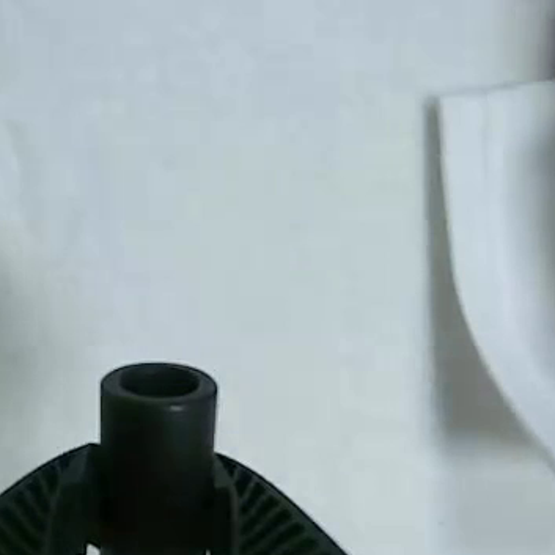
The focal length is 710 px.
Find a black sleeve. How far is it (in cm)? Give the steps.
Pixel: (156, 452)
Edges: (100, 480), (221, 484)
Apparent size = sqrt((221 - 100)^2 + (484 - 480)^2) = 121 px
Actual size: about 2.2 cm
Distance from the camera = focal length * actual size / apparent size = 710 * 2.2 / 121 = 12.9 cm
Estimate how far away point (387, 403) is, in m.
0.18
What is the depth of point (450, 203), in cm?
16.6
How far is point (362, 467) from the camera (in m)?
0.18
